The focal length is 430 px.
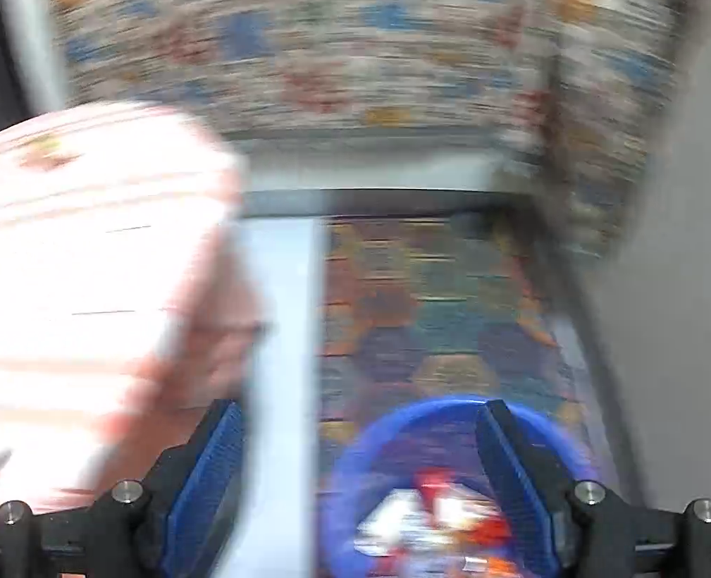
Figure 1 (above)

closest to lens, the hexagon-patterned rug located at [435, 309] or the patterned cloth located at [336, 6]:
the patterned cloth
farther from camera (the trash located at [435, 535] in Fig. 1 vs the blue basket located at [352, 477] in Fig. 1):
the trash
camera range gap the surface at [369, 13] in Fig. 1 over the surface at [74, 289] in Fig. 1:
42.6 cm
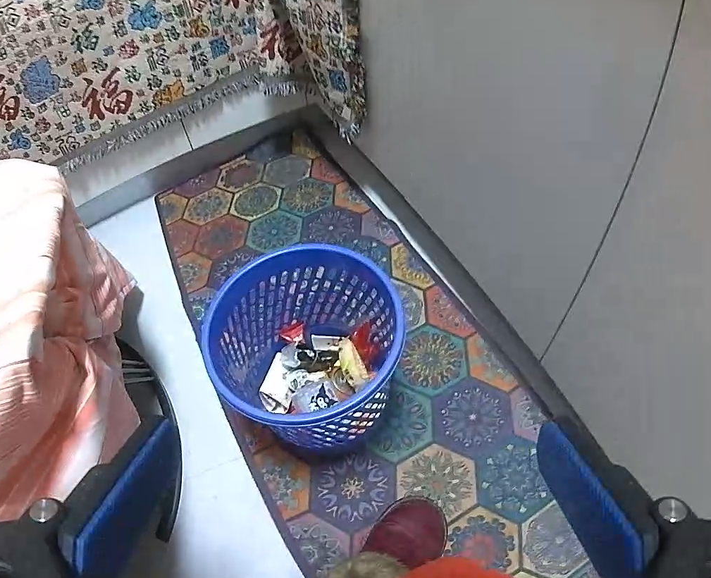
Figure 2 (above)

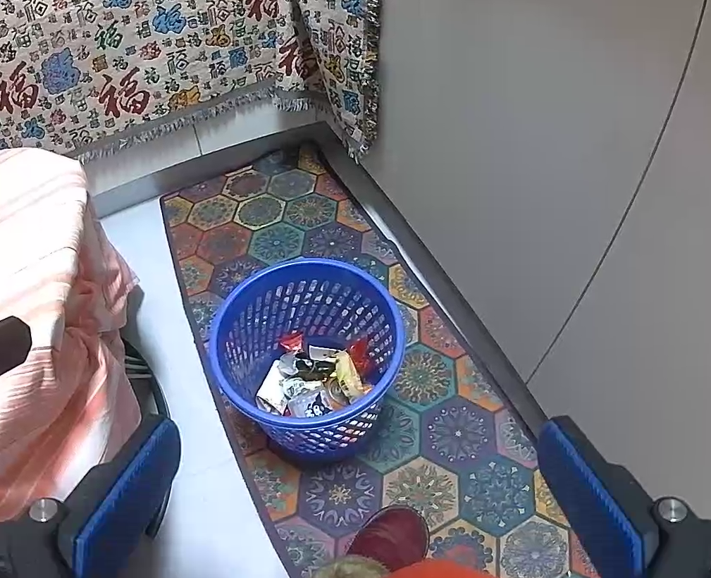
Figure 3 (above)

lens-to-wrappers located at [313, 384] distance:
68.7 cm
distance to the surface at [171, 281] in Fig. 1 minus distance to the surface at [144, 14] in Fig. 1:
-38.3 cm
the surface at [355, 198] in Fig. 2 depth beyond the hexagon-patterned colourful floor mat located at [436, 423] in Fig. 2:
32.6 cm
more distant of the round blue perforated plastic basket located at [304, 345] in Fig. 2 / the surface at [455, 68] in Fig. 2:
the round blue perforated plastic basket located at [304, 345] in Fig. 2
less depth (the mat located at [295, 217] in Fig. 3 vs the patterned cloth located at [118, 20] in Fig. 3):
the patterned cloth
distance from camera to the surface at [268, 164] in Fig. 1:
90.0 cm
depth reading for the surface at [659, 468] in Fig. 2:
44.7 cm
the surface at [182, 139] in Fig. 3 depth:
99.7 cm
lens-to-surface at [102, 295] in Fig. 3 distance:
49.9 cm
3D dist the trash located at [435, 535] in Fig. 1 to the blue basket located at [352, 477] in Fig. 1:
16.2 cm
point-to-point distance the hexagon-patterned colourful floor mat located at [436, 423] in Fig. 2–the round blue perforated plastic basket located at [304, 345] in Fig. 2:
24.5 cm
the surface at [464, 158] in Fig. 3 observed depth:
62.4 cm
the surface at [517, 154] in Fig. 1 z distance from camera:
76.2 cm
